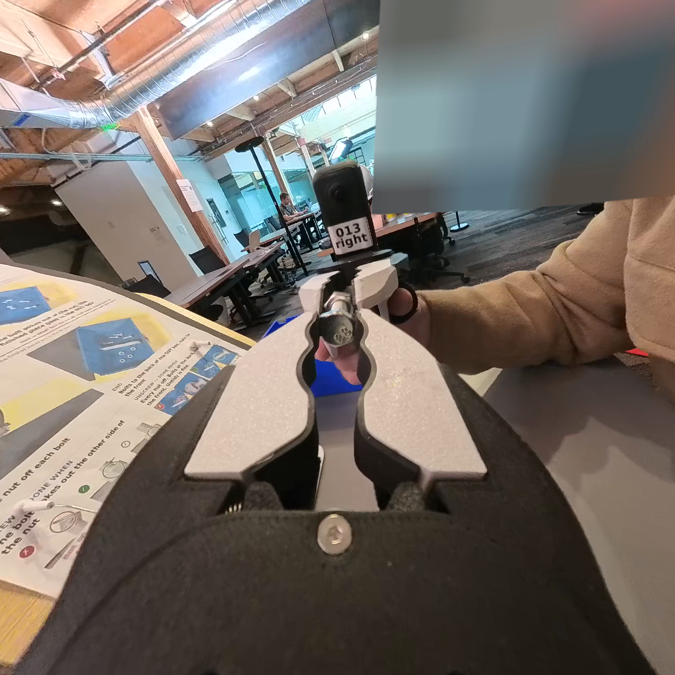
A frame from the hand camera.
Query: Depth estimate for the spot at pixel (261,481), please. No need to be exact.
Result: approx. 6 centimetres
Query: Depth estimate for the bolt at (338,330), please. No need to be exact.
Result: approx. 14 centimetres
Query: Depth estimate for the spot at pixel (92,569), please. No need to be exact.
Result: approx. 5 centimetres
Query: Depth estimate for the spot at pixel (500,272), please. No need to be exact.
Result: approx. 233 centimetres
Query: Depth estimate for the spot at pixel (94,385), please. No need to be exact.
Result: approx. 29 centimetres
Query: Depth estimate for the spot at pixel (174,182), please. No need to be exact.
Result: approx. 394 centimetres
